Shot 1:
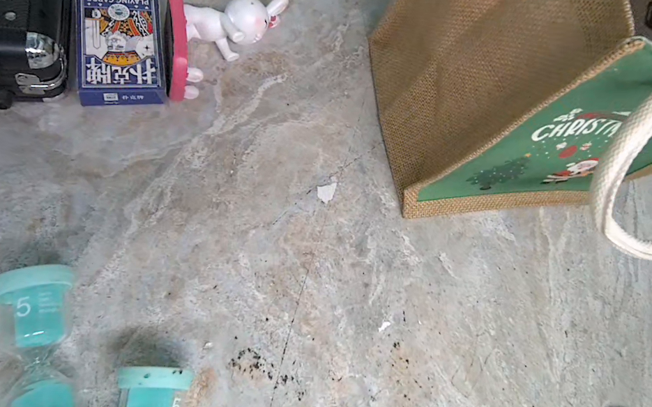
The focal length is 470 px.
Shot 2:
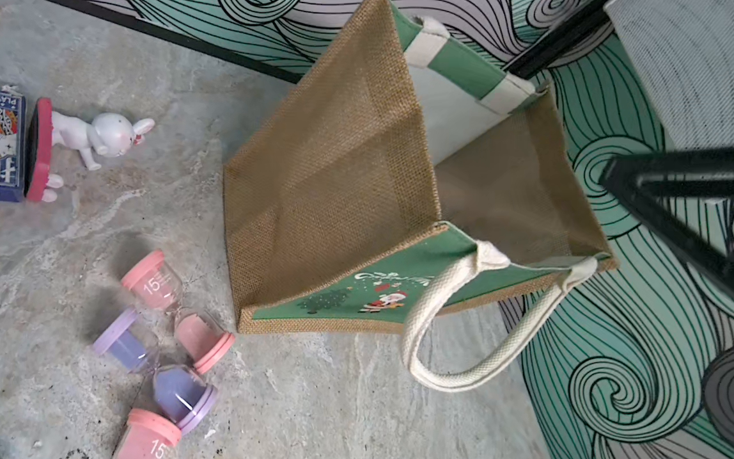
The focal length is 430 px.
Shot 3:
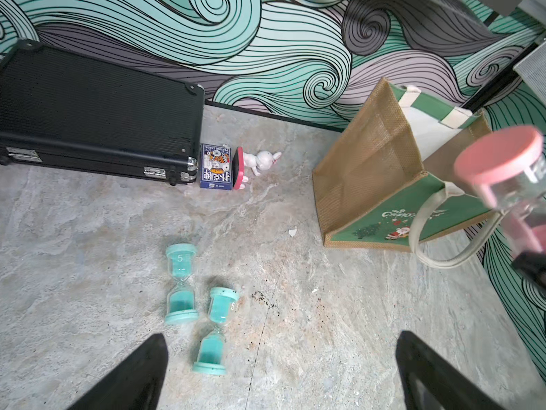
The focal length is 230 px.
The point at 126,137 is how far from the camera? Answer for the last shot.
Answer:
374 millimeters.
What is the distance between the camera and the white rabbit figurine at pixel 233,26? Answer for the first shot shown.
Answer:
385 millimeters.
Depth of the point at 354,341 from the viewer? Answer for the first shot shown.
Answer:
367 millimeters.
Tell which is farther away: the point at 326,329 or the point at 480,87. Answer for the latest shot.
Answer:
The point at 480,87.
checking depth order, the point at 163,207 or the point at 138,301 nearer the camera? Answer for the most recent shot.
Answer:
The point at 138,301.
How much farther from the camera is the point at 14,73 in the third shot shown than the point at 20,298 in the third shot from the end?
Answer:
84 millimeters.
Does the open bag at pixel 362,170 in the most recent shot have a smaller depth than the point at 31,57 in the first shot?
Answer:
No.
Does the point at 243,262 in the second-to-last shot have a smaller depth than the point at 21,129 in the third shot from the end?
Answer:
No.
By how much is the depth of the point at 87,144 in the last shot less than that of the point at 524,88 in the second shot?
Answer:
94 millimeters.
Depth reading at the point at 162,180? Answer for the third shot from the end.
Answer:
364 millimeters.
